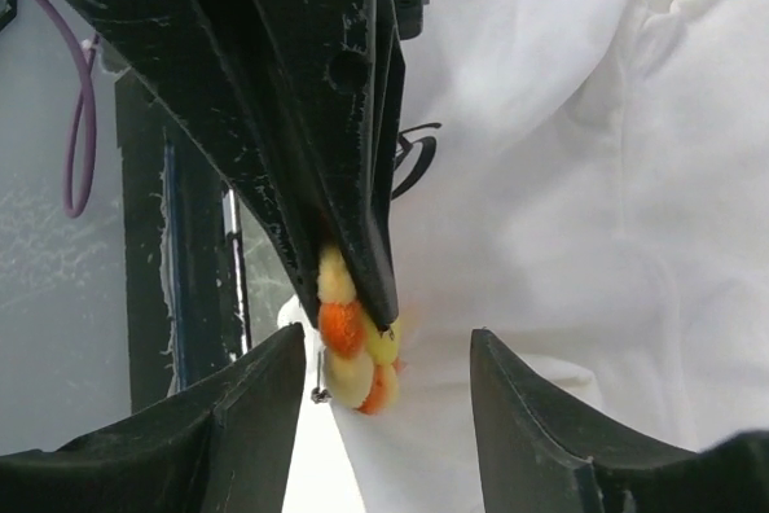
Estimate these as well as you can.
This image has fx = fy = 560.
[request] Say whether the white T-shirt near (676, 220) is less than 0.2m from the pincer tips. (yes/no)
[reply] Yes.
